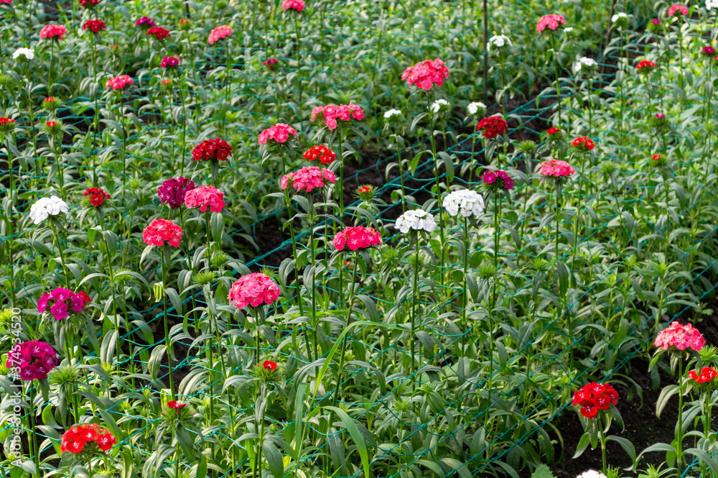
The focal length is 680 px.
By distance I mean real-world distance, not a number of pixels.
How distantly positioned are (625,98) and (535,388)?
3.30 m

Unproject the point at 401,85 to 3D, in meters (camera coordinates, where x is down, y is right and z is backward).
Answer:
(-1.26, 0.35, -5.57)

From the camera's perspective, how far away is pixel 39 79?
555cm

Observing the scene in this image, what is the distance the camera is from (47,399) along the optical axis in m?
2.24

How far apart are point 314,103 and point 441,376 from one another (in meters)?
2.46

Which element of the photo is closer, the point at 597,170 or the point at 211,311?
the point at 211,311

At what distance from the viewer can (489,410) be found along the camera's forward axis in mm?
3018

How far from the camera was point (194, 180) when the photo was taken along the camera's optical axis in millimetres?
4250

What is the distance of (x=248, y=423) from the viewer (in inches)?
103

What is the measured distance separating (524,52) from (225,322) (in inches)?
167

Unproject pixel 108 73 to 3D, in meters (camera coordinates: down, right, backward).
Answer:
(-1.19, -1.80, -4.88)

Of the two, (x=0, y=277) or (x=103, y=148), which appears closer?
(x=0, y=277)

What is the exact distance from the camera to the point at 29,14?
631cm

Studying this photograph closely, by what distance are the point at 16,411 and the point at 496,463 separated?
202cm

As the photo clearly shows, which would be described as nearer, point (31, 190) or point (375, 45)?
point (31, 190)

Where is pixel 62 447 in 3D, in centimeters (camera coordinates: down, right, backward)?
(63, -89, -203)

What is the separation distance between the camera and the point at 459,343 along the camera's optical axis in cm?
347

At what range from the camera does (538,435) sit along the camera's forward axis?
3115mm

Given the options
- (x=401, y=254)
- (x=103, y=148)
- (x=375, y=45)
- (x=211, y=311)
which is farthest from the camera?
(x=375, y=45)

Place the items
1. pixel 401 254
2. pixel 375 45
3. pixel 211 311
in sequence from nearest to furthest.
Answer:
pixel 211 311, pixel 401 254, pixel 375 45

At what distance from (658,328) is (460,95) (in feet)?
9.04

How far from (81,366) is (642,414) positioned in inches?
105

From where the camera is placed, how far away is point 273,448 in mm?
2297
